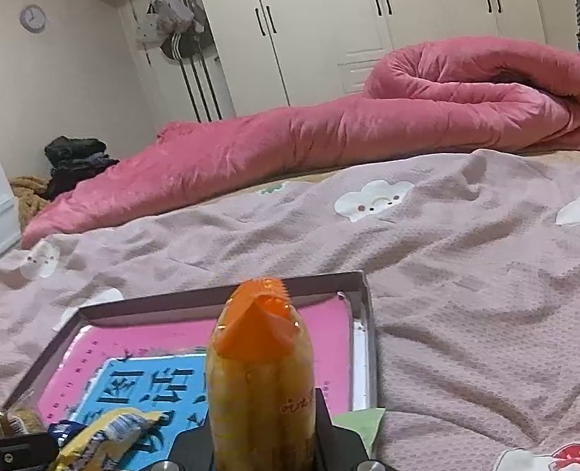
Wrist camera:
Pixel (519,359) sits 196 millimetres from the camera.
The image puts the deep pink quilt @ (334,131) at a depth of 693 millimetres.
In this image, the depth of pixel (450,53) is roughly 771 millimetres.
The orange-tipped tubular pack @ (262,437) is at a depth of 72 millimetres.
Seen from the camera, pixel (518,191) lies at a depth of 395 millimetres.
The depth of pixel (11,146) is 1711 millimetres.
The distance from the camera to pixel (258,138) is 720 millimetres.
